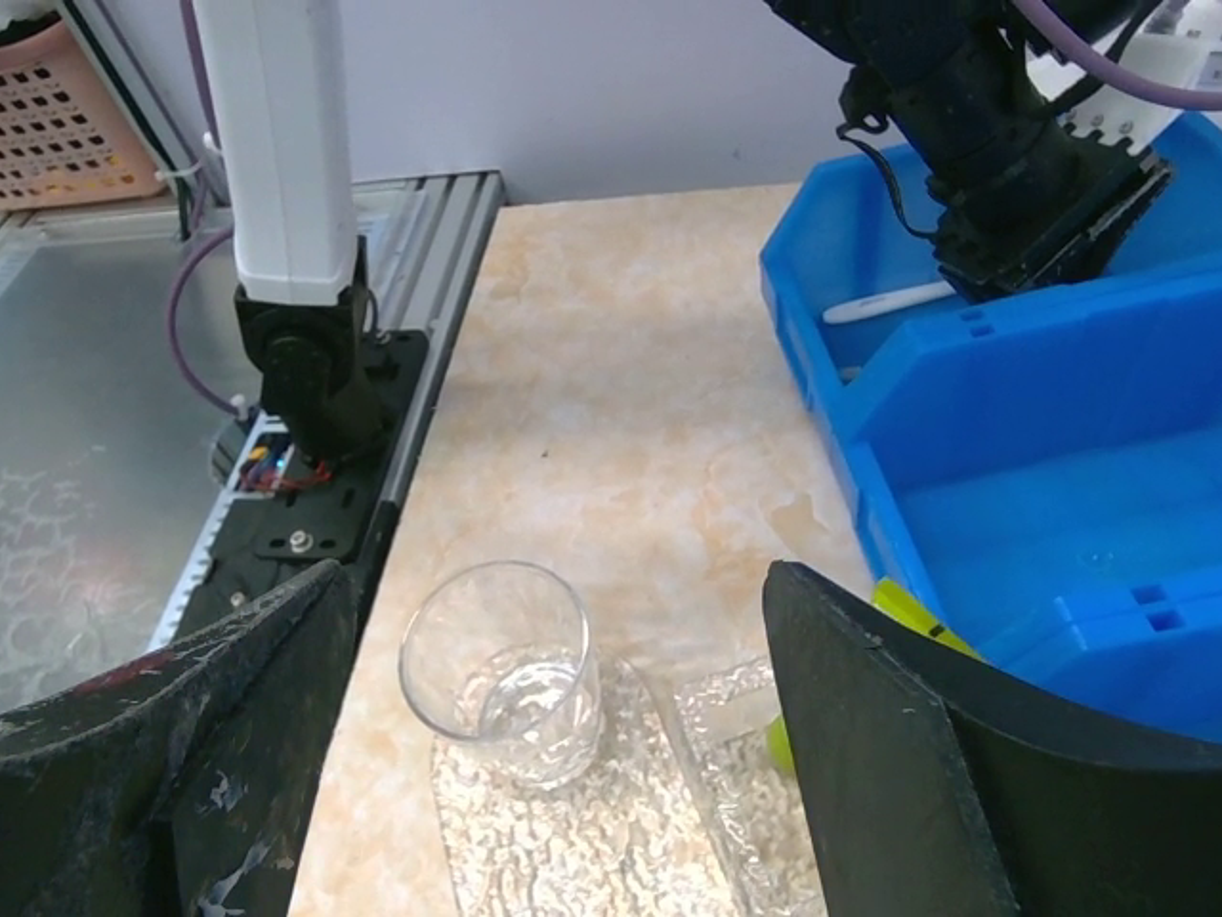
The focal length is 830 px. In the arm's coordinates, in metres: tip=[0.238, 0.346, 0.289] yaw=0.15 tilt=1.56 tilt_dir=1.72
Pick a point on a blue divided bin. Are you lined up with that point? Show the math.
Blue divided bin: pixel (1110, 440)
Going straight down, the gripper lands at: (667, 905)
Gap right in the image ≈ 0.257 m
Gap up in the image ≈ 0.213 m
Image right, in the arm's axes = (cos(yaw), sin(yaw)) = (cos(0.15), sin(0.15)) = (0.989, 0.149)
Image up, in the arm's axes = (-sin(yaw), cos(yaw)) = (-0.149, 0.989)
Move = gap right × image right + gap up × image up = 0.257 × (0.989, 0.149) + 0.213 × (-0.149, 0.989) = (0.222, 0.249) m
Target = tip + move = (0.238, 0.346) + (0.222, 0.249) = (0.460, 0.595) m
Distance to move = √(0.222² + 0.249²) = 0.334 m
Lined up (within 0.02 m)? 0.334 ≥ 0.02, so no
